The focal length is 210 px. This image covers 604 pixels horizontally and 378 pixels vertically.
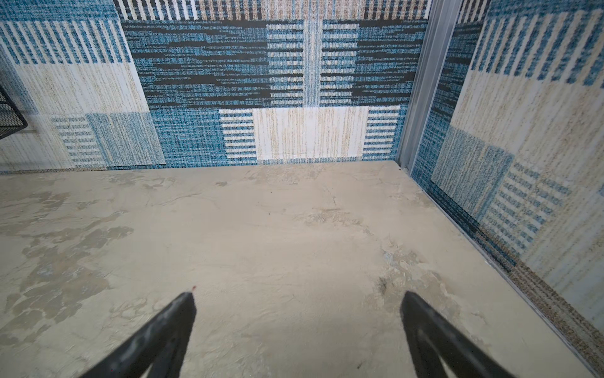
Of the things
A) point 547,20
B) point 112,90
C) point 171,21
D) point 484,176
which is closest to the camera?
point 547,20

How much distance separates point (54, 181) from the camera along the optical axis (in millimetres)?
415

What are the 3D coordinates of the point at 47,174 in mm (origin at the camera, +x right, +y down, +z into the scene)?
(-517, -21, 437)

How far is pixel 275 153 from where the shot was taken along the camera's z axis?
50.6 centimetres

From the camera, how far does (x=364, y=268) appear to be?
0.836ft

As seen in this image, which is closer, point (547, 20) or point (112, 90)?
point (547, 20)

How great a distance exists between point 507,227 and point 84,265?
550 millimetres

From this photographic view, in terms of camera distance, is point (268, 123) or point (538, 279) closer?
point (538, 279)

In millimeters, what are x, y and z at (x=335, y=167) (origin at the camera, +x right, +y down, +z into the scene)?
(79, -38, 462)

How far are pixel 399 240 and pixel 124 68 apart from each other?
556 millimetres

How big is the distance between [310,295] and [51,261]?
12.68 inches

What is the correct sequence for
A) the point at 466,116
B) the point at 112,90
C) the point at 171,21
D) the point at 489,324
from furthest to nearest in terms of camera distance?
the point at 112,90
the point at 171,21
the point at 466,116
the point at 489,324

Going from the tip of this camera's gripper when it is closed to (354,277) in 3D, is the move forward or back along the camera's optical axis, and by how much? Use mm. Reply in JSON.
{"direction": "forward", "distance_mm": 151}

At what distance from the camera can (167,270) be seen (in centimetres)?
25.4

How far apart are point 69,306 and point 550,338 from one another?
1.537ft

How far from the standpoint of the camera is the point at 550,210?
0.243 meters

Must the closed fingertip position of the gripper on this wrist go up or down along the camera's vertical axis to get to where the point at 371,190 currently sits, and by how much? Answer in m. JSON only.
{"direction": "up", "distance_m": 0.043}

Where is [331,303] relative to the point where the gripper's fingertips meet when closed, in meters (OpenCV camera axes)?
(0.035, 0.064, 0.127)

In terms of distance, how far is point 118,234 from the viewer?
0.300 m

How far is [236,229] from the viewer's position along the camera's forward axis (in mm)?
307

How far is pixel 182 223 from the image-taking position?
0.319 meters

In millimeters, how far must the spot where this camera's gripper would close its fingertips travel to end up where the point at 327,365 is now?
126

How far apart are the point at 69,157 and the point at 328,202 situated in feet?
1.885

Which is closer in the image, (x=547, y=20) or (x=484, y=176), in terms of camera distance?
(x=547, y=20)

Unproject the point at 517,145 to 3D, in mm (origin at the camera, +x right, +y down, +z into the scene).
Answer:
(282, -49, 274)

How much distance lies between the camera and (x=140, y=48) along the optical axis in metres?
0.390

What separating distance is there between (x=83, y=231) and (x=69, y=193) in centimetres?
14.0
